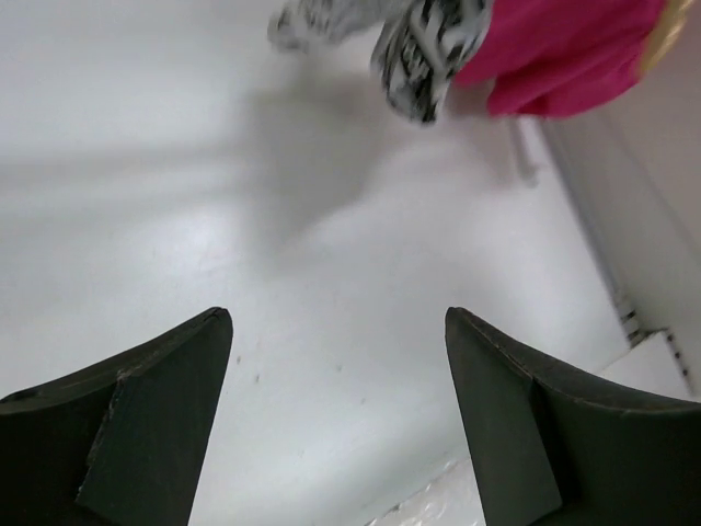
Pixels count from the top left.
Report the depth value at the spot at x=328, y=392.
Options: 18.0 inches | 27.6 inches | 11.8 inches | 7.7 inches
18.0 inches
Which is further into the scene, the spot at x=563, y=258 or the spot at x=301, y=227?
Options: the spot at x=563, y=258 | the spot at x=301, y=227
the spot at x=563, y=258
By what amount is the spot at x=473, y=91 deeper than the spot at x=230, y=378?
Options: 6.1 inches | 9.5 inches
9.5 inches
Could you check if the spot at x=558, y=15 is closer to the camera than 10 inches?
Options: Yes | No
No
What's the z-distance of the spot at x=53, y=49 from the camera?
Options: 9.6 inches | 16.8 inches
16.8 inches
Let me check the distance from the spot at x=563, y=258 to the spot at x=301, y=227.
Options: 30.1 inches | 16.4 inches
16.4 inches
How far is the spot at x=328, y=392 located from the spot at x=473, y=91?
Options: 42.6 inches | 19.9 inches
19.9 inches
